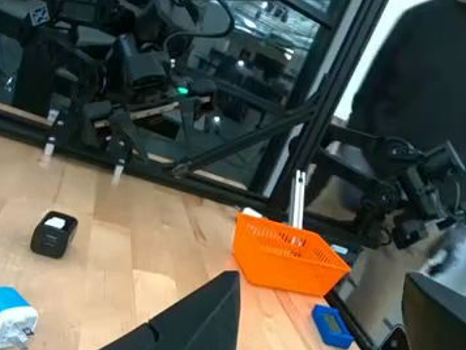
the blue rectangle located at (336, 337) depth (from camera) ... 51 cm.
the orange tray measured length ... 17 cm.
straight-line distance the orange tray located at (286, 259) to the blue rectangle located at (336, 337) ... 12 cm.
